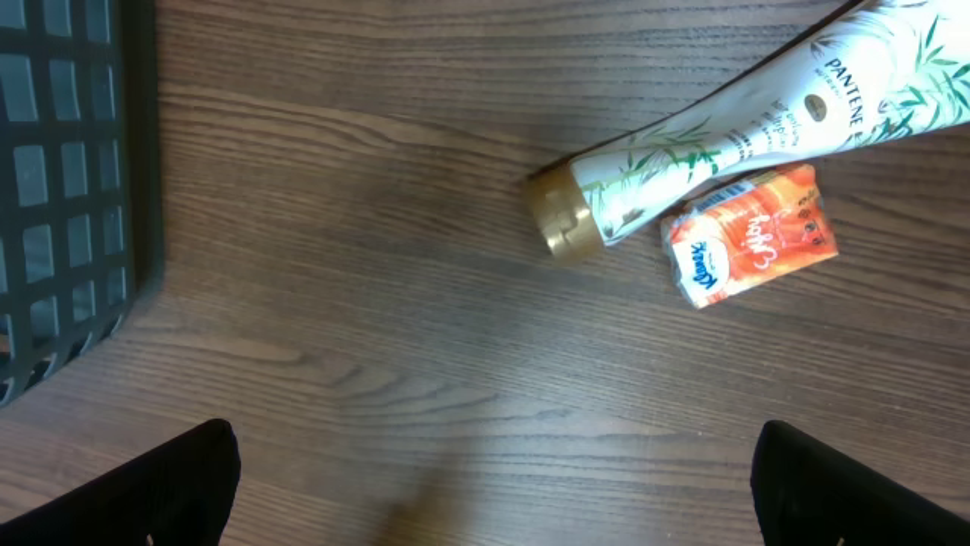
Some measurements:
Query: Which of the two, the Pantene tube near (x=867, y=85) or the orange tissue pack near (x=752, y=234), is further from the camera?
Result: The orange tissue pack
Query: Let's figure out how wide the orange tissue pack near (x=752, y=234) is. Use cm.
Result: 5.0 centimetres
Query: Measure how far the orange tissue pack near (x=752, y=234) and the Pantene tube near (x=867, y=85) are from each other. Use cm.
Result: 7.3 centimetres
